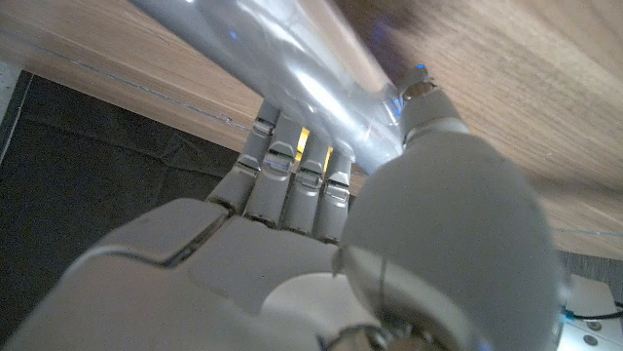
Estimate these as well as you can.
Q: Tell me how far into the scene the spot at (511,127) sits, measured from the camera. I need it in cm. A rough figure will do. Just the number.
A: 18
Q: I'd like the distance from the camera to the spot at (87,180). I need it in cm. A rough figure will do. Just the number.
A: 59
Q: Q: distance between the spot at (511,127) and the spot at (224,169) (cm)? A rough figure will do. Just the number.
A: 65
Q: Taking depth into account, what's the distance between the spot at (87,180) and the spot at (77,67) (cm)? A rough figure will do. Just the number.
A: 33
